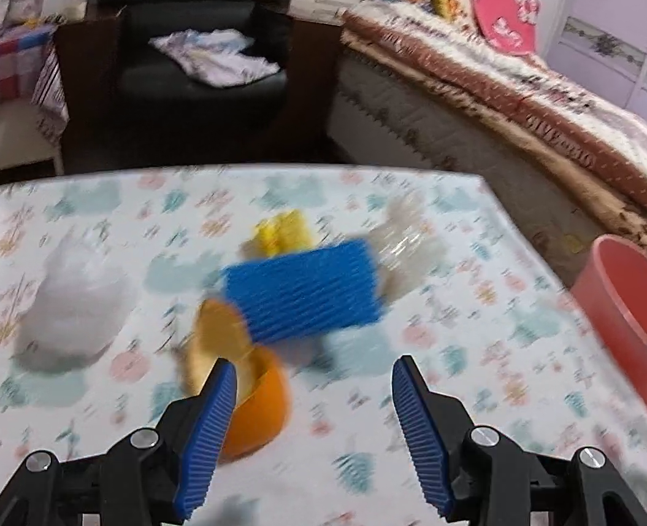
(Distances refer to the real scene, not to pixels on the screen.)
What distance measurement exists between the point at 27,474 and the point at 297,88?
50.67 inches

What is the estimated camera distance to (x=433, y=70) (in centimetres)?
90.0

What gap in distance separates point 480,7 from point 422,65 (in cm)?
142.0

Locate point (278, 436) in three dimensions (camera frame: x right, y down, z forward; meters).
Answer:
(-0.023, 0.088, 0.177)

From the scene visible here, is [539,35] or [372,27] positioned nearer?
[372,27]

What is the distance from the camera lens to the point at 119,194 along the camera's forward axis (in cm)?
28.0

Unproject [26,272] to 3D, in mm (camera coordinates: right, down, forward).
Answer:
(-211, 5, 208)

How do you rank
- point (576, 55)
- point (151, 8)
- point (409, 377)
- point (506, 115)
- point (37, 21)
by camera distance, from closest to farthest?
point (409, 377), point (506, 115), point (37, 21), point (151, 8), point (576, 55)

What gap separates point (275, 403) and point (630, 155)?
789 millimetres

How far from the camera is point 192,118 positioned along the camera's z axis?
41.50 inches

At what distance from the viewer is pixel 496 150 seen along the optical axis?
753 mm

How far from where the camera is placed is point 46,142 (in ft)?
3.076

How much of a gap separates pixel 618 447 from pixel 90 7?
1.869 metres

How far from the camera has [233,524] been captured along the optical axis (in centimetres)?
13.8

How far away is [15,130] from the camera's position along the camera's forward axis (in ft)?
2.825

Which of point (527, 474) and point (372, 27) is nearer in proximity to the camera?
point (527, 474)

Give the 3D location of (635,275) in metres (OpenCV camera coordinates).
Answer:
(0.410, 0.014, 0.370)

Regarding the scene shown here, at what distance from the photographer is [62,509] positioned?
0.053m

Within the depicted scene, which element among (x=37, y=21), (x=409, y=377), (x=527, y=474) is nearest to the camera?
(x=527, y=474)

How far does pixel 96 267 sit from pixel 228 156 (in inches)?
44.81

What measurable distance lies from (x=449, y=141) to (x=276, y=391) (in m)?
0.857

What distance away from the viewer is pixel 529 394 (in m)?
0.223

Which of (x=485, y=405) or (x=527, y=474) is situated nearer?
(x=527, y=474)
